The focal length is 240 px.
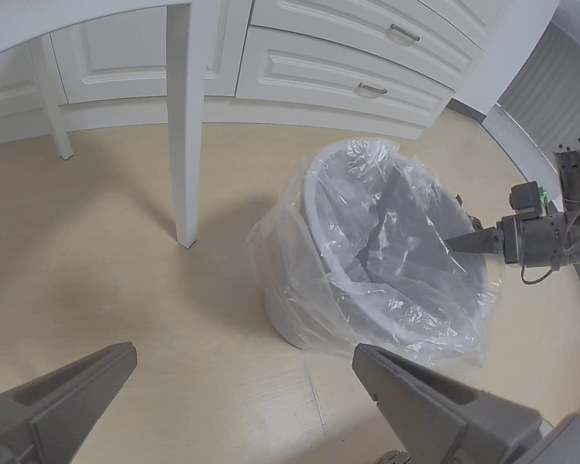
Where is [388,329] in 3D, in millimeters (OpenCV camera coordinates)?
(69, 66, 156)

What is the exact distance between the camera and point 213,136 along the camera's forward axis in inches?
22.03

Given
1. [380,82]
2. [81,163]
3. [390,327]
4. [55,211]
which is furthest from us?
[380,82]

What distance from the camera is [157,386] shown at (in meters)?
0.261

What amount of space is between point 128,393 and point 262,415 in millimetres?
191

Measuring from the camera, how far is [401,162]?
0.283m

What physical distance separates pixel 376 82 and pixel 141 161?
67.7cm

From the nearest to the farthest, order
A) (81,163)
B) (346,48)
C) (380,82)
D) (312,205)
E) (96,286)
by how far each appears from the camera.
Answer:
(312,205) < (96,286) < (81,163) < (346,48) < (380,82)

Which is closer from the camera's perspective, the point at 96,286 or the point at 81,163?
the point at 96,286

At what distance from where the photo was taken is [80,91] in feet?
1.140

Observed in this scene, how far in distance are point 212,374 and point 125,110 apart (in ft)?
1.949

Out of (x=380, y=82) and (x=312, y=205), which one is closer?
(x=312, y=205)

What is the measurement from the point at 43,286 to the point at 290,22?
2.281ft

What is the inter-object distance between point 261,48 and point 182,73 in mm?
412

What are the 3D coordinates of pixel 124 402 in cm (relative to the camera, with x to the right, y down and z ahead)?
(-21.2, 23.6, 23.1)

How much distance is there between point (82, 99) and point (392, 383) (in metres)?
0.670

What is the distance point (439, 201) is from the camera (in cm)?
28.0

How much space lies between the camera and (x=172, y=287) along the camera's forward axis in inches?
13.44

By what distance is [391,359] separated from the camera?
0.265 ft

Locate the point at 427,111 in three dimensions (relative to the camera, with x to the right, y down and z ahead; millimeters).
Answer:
(532, -443, 805)

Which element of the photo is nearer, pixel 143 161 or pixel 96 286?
pixel 96 286

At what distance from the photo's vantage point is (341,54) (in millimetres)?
527

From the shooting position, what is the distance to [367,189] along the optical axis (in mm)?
278
